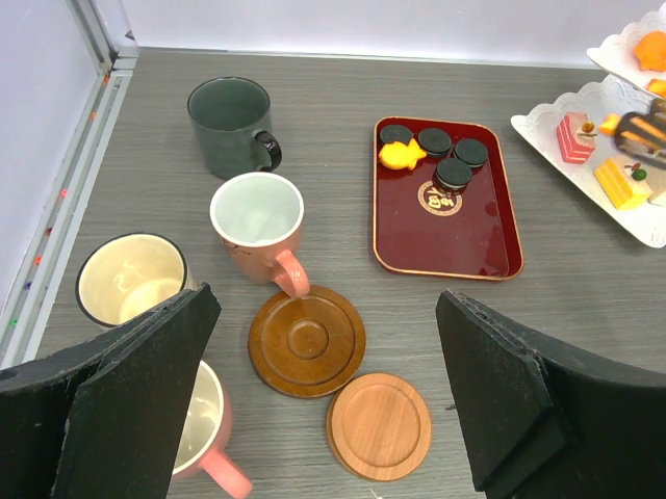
Would you say the dark green mug @ [230, 106] or the pink mug @ [257, 205] is closer to the gripper's fingertips? Answer: the pink mug
Could the fingertips reach the dark red tray @ [465, 238] by traveling at most 20 cm in a straight line? Answer: no
